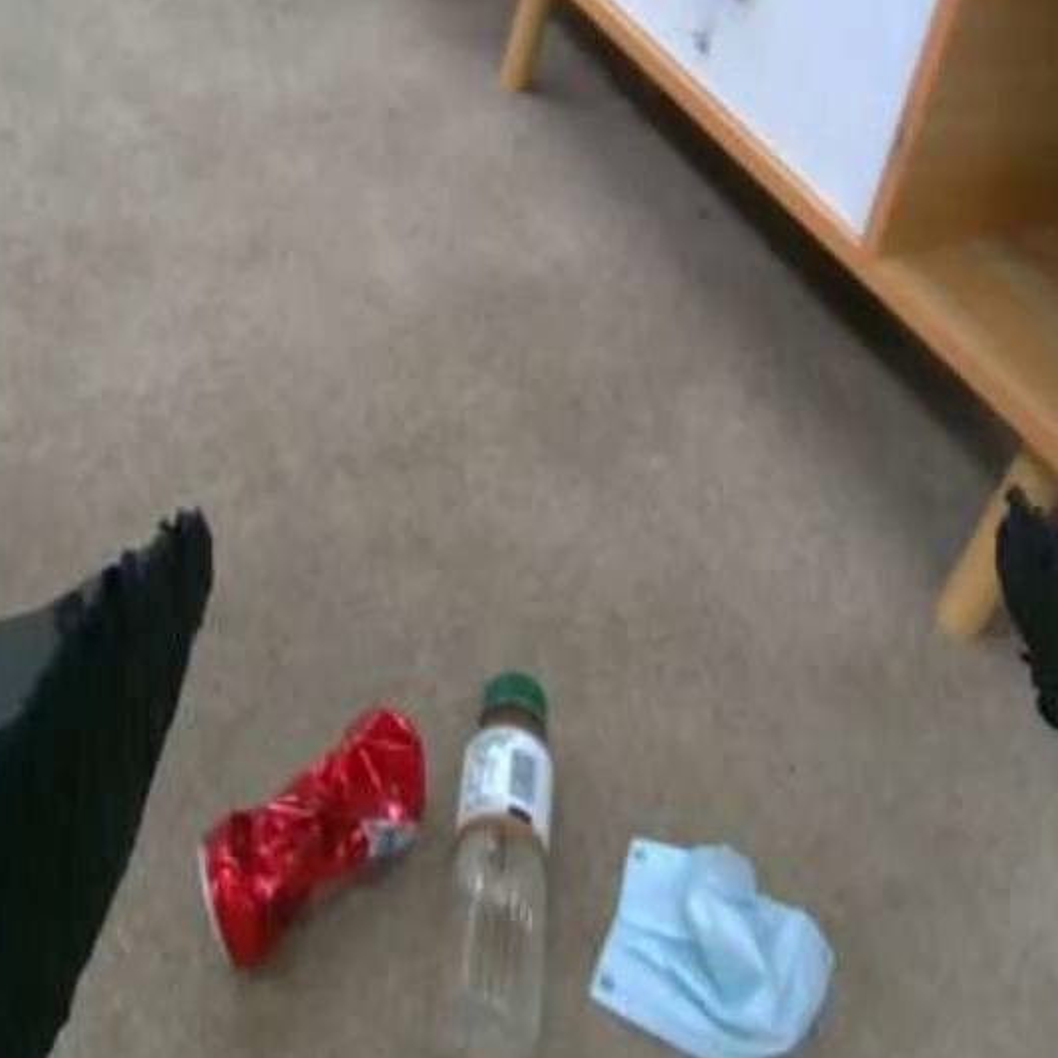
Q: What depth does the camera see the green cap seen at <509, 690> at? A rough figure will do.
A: 22 inches
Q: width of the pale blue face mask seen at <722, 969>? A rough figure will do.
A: 5 inches
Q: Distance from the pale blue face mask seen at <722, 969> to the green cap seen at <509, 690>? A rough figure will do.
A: 6 inches
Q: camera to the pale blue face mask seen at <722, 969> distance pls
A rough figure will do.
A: 20 inches
